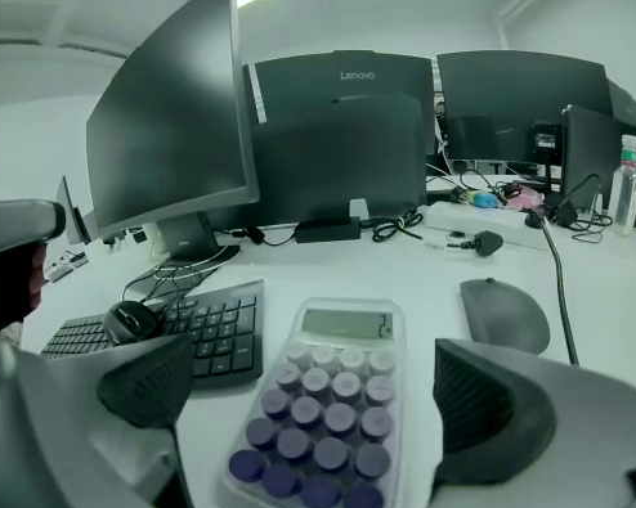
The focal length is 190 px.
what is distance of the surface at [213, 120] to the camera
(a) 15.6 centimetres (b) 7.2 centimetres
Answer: a
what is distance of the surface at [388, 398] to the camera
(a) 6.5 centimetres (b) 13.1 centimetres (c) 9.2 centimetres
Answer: c
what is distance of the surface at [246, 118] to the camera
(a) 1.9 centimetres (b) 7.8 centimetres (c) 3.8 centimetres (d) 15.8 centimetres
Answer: d
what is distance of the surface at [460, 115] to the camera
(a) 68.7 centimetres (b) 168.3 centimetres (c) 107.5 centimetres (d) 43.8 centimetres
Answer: d
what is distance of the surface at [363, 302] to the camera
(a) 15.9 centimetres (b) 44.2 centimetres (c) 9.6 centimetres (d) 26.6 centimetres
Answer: a
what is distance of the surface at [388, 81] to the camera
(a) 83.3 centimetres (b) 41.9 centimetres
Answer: b
